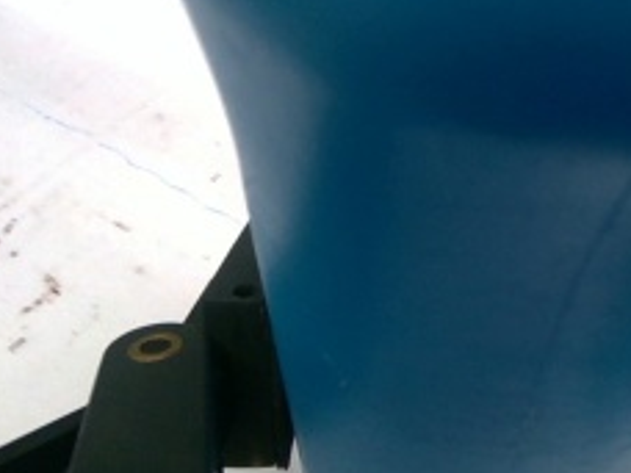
Q1. what depth is point x=6, y=37 at
[A] 583 millimeters [B] 318 millimeters
A1. [B] 318 millimeters

Q2. what depth is point x=31, y=383 at
[A] 193 millimeters [B] 416 millimeters
A2. [A] 193 millimeters

Q3. what depth is point x=388, y=200 at
[A] 47 millimeters [B] 26 millimeters [C] 87 millimeters
A3. [A] 47 millimeters

Q4. what depth is point x=92, y=327 at
[A] 204 millimeters [B] 1732 millimeters [C] 417 millimeters [D] 849 millimeters
A4. [A] 204 millimeters

Q5. what depth is point x=87, y=211 at
[A] 113 millimeters [B] 78 millimeters [C] 237 millimeters [D] 164 millimeters
A5. [C] 237 millimeters

Q6. what depth is point x=369, y=407 at
[A] 124 millimeters [B] 21 millimeters [C] 38 millimeters [D] 69 millimeters
A6. [D] 69 millimeters

Q7. How far from point x=6, y=37 is point x=369, y=407?
[A] 479 millimeters [B] 718 millimeters [C] 213 millimeters [D] 319 millimeters
A7. [D] 319 millimeters

